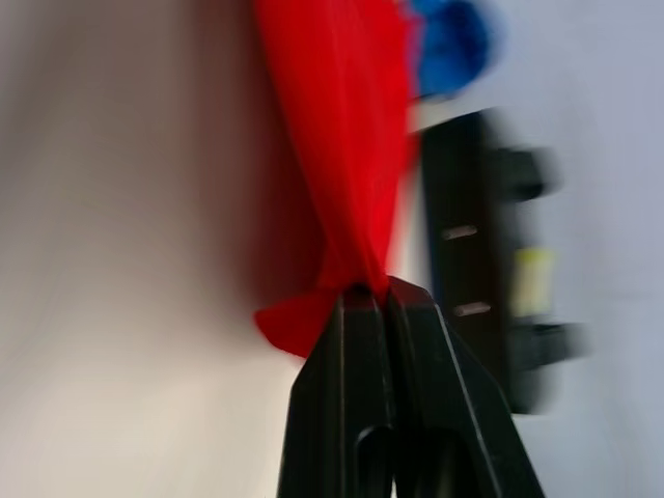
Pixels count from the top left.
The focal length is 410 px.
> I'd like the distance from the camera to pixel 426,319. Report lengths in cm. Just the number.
7.1
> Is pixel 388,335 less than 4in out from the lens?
Yes.
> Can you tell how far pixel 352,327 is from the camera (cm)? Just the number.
7.0
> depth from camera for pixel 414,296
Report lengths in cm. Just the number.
7.9
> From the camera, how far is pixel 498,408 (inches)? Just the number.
2.3
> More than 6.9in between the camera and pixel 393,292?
No.
